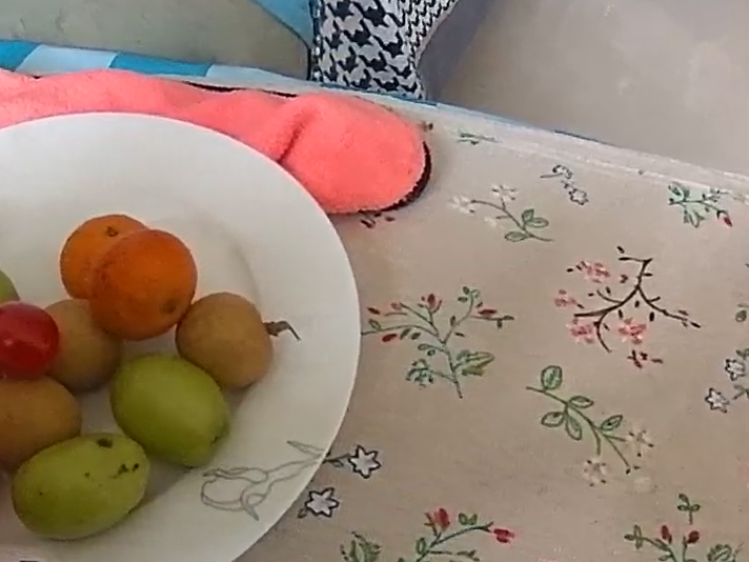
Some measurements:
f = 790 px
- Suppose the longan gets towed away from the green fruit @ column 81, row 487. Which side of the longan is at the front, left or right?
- right
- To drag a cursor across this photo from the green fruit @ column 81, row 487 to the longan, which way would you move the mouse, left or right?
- right
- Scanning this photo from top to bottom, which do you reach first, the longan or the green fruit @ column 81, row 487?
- the longan
